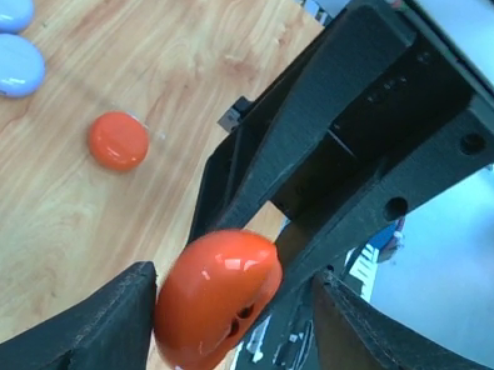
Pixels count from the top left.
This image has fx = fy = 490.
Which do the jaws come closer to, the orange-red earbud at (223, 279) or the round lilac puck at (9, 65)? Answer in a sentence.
Comparing distances from the fingertips to the orange-red earbud at (223, 279) and to the round lilac puck at (9, 65), the shorter one belongs to the orange-red earbud.
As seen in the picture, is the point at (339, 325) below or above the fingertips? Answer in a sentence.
In the picture, the point at (339, 325) is below the fingertips.
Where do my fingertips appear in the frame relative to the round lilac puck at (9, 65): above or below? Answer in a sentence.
The fingertips appear below the round lilac puck at (9, 65) in the frame.
